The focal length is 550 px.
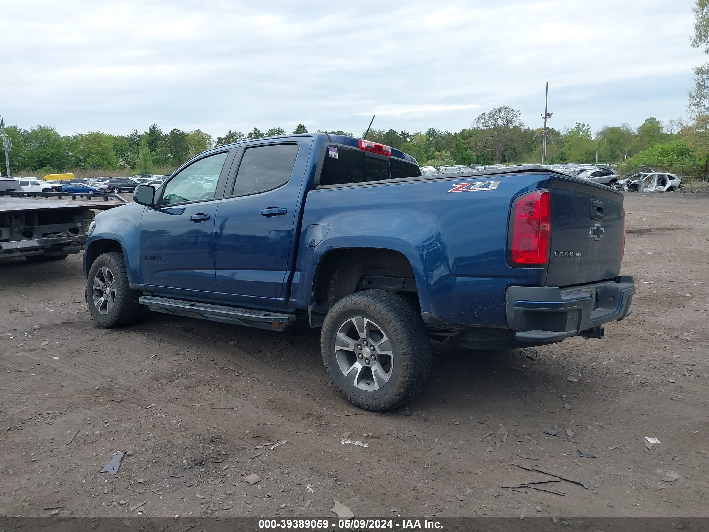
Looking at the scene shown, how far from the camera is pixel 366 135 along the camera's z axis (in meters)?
5.72

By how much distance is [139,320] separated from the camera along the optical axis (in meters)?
6.24

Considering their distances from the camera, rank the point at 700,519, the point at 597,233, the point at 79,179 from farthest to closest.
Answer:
the point at 79,179
the point at 597,233
the point at 700,519

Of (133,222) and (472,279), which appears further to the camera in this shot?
(133,222)

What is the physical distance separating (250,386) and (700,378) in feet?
12.4

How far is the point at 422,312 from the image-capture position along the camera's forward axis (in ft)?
12.2

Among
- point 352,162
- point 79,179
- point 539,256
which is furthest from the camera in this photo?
point 79,179

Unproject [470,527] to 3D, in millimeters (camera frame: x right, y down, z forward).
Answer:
(569, 1278, 2689)

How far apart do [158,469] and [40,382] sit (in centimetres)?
201

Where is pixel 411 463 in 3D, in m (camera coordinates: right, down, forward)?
(0.35, 1.19, 3.32)

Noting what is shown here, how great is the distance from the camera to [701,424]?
149 inches

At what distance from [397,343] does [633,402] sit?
6.43 feet

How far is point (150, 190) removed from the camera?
557 centimetres

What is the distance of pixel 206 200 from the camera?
5.18 meters

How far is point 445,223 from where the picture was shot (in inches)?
141

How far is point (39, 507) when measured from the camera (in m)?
2.85

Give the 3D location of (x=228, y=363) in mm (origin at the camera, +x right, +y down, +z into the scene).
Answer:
(-1172, 906, 5105)

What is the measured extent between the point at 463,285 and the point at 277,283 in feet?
5.45

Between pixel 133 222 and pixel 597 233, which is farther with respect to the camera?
pixel 133 222

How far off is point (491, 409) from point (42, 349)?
437 centimetres

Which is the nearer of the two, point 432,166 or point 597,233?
point 597,233

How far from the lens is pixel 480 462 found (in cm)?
333

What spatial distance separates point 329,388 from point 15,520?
2334 millimetres
